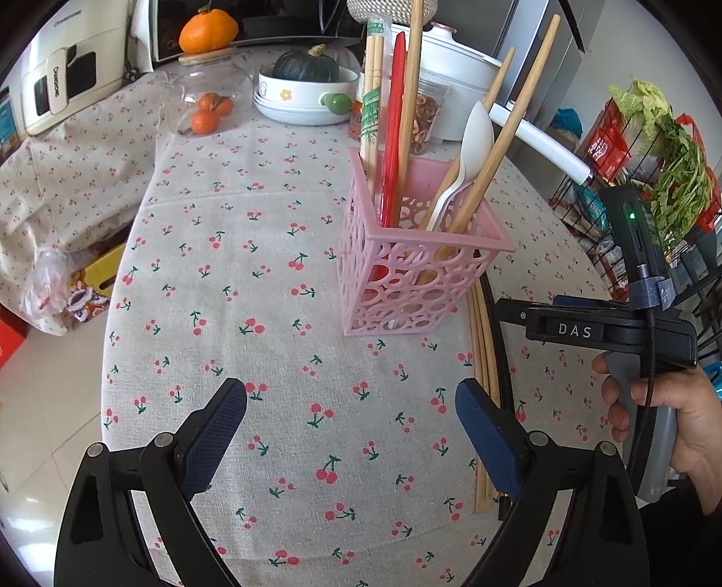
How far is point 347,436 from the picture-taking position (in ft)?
0.51

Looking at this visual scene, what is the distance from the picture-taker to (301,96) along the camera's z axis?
283 millimetres

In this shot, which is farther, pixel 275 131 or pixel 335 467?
pixel 275 131

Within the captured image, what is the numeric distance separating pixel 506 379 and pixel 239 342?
199 mm

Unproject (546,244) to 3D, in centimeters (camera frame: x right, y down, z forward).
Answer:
(26.2, -8.1, 30.3)

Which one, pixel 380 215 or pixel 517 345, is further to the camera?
pixel 517 345

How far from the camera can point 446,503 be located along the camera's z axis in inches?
5.43

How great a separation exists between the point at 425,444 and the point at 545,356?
0.15 metres

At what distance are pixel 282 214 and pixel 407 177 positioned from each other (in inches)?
5.01

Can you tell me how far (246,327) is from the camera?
0.592 feet

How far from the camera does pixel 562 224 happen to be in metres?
0.35

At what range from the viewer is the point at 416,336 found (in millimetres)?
200

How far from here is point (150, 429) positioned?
129mm

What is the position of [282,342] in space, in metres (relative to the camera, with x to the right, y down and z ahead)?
(-0.047, 0.025, 0.180)

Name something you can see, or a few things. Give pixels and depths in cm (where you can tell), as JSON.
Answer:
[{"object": "glass cover", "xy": [209, 113]}, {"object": "cherry-print tablecloth", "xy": [270, 280], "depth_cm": 20.3}, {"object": "white plastic spoon", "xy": [474, 144], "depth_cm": 11.8}, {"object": "dark green squash", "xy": [307, 67], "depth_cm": 27.4}]

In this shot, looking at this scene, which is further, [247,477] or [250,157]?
[250,157]

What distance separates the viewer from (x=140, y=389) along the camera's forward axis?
14.0 centimetres

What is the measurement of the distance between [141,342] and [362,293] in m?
0.16
